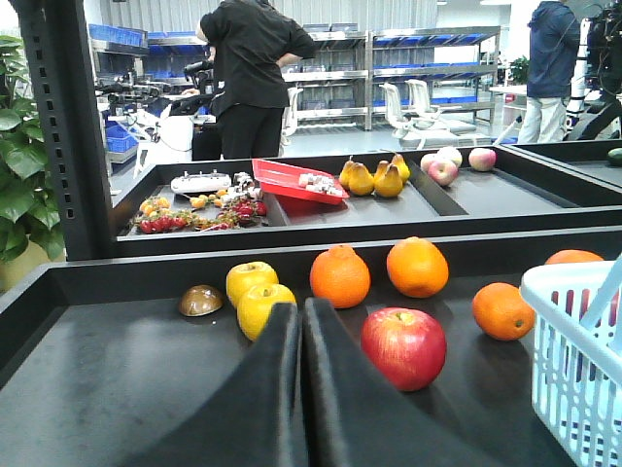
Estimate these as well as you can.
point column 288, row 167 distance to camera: 142.6 centimeters
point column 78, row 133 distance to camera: 76.6 centimeters
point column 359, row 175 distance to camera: 133.0 centimeters
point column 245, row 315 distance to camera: 64.3 centimeters
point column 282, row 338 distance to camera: 9.5 centimeters
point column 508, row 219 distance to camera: 93.4 centimeters
